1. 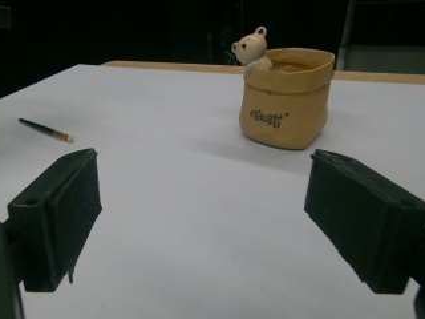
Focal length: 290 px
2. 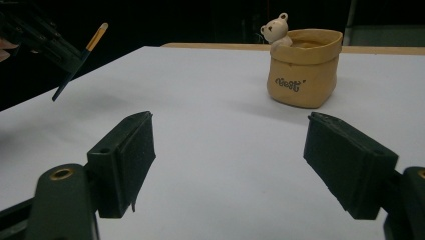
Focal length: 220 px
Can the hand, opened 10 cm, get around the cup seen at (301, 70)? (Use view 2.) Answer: yes
